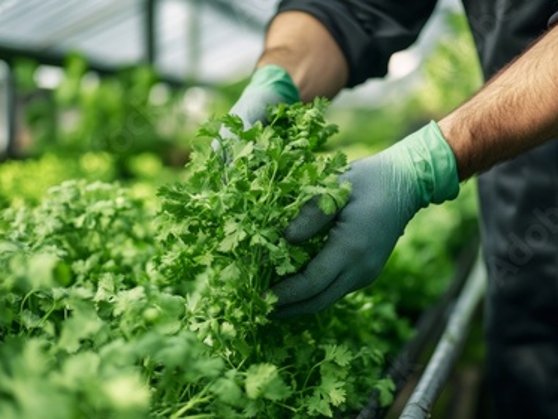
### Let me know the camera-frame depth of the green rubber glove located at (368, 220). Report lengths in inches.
34.3 in

